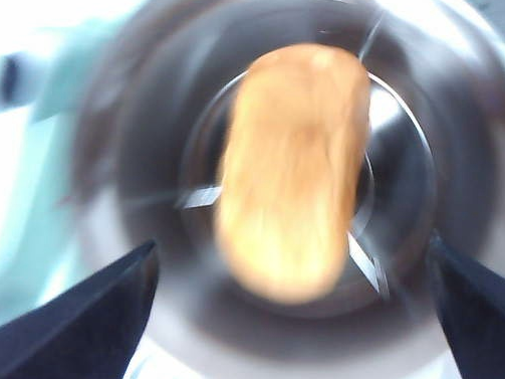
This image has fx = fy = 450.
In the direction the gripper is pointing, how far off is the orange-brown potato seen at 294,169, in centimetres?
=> 3.2 cm
